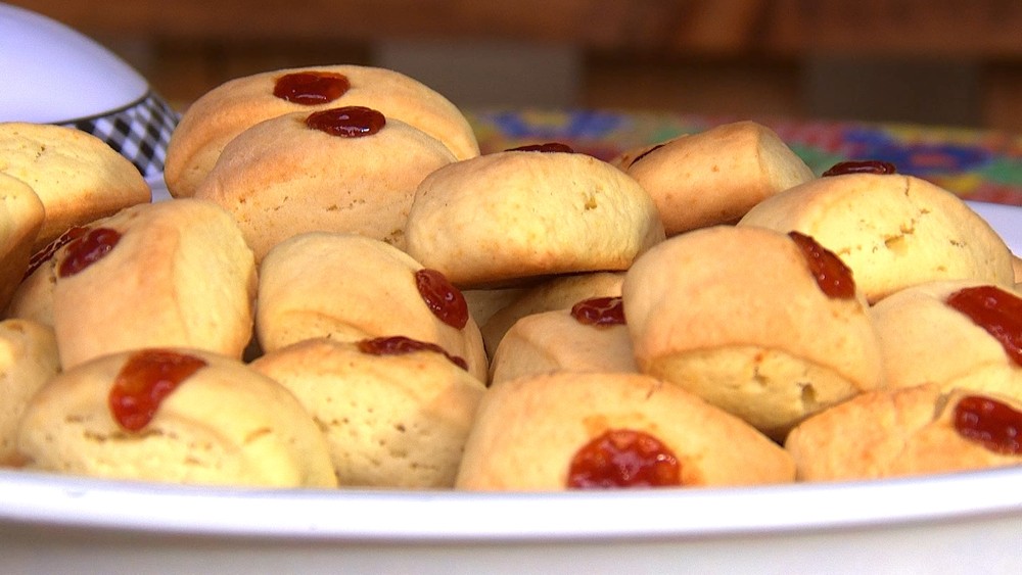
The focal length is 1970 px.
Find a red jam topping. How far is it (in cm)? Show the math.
Position in the image: (623, 463)
Opposite edges: (570, 464), (677, 461)
Size in the image = sqrt((677 - 570)**2 + (464 - 461)**2) = 107 px
Physical size ~ 1.7 cm
Depth = focal length * physical size / size in the image = 1970 * 1.7 / 107 = 31.3 cm
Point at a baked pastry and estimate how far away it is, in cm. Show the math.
Position in the image: (611, 436)
Opposite edges: (470, 433), (789, 458)
Size in the image = sqrt((789 - 470)**2 + (458 - 433)**2) = 320 px
Physical size ~ 5.1 cm
Depth = focal length * physical size / size in the image = 1970 * 5.1 / 320 = 31.4 cm
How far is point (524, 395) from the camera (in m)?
0.319
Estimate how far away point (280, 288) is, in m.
0.358
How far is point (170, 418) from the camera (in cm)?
30.7
